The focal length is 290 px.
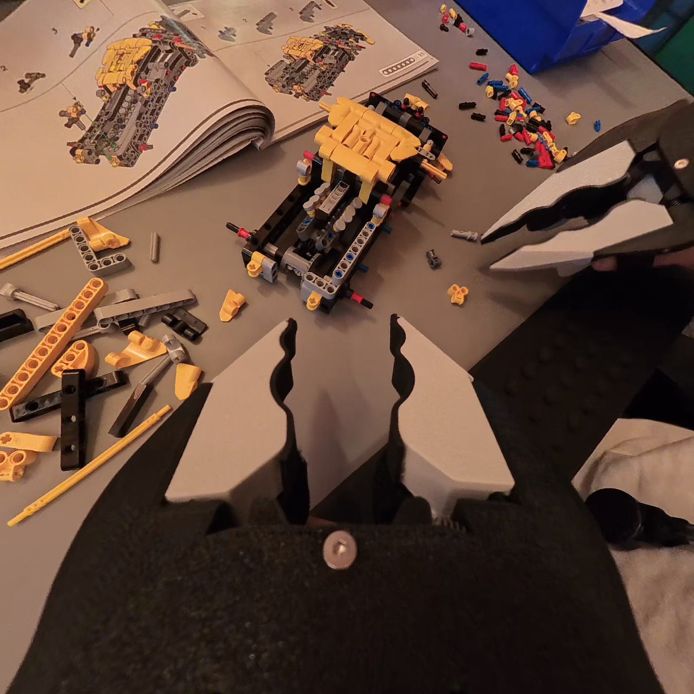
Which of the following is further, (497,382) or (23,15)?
(23,15)

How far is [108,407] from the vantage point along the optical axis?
0.17m

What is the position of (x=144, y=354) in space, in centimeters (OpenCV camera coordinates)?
(-12.9, 0.5, 18.6)

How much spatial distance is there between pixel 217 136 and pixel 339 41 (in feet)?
0.76

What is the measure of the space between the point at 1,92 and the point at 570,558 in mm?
421

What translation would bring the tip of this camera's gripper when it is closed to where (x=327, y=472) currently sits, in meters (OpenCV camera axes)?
(-0.013, 0.096, 0.036)

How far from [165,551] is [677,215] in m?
0.29

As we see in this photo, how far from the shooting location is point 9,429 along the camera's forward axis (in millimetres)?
162

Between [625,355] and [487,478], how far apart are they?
0.27 metres

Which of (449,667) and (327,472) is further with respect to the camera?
(327,472)

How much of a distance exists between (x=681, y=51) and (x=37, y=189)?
1.00 meters

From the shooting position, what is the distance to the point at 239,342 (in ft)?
0.67

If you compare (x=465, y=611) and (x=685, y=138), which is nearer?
(x=465, y=611)

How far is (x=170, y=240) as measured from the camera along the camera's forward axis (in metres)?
0.22

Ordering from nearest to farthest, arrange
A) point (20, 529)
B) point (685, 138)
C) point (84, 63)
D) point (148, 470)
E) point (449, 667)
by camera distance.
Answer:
point (449, 667)
point (148, 470)
point (20, 529)
point (685, 138)
point (84, 63)

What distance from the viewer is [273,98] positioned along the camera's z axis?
27.8cm

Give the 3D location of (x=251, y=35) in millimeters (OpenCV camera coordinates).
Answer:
(-99, -323, 302)

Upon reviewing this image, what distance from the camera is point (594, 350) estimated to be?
0.787ft

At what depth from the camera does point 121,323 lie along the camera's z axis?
7.32 inches

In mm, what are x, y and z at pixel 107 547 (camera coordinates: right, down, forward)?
(-44, 37, 53)

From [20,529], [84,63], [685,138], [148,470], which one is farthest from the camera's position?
[84,63]

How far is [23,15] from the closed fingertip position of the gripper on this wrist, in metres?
0.37

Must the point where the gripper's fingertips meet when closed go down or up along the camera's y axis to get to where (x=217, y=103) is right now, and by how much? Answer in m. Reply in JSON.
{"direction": "up", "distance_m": 0.168}

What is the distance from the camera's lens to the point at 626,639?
43 millimetres

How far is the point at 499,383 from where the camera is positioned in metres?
0.21

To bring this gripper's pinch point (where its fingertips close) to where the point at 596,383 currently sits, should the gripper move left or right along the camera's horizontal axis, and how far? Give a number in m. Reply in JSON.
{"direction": "right", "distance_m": 0.196}

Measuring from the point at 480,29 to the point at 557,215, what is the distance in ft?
1.26
